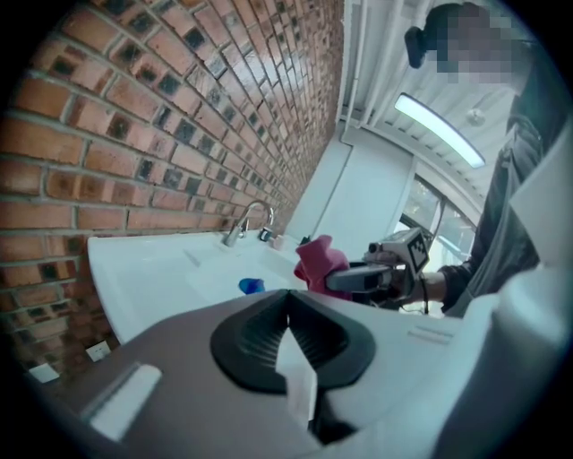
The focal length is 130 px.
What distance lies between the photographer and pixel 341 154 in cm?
179.1

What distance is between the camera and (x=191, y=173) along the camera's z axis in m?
0.327

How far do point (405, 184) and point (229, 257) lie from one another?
2380mm

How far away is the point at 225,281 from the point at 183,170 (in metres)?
0.407

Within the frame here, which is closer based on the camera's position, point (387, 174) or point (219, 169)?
point (219, 169)

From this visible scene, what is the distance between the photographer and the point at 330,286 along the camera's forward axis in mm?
160

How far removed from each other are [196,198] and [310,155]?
1235 millimetres

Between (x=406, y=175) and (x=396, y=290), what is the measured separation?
7.638ft

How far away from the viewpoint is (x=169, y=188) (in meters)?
0.285

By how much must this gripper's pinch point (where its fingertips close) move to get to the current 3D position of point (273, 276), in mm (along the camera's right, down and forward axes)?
(-92, 256, 682)

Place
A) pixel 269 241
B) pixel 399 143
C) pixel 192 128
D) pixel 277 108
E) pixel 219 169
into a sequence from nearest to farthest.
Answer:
pixel 192 128 < pixel 219 169 < pixel 277 108 < pixel 269 241 < pixel 399 143

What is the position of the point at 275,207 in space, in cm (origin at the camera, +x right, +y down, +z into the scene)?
(-10.0, -15.5, 111.8)

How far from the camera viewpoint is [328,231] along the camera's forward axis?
5.956 ft

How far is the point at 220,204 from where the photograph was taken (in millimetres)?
513

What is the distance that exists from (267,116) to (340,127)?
194.9 centimetres

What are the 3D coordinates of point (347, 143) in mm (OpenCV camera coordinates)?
(913, -1241, 1758)

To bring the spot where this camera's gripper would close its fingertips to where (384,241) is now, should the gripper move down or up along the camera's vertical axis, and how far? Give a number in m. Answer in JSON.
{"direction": "up", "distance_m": 0.024}

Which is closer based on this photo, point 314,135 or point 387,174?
point 314,135

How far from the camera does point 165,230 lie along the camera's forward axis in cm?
32.2

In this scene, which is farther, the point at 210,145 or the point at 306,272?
the point at 210,145

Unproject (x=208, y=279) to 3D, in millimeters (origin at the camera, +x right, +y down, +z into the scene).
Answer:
(-249, 168, 375)

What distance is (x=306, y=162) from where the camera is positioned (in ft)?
4.249

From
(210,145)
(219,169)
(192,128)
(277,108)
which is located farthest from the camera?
(277,108)

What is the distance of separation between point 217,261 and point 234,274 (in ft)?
0.502

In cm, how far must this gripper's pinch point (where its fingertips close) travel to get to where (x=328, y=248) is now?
8.7

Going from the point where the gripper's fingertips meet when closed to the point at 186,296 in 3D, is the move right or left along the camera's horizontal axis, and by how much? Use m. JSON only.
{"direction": "left", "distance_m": 0.247}

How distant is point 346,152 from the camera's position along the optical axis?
1.776m
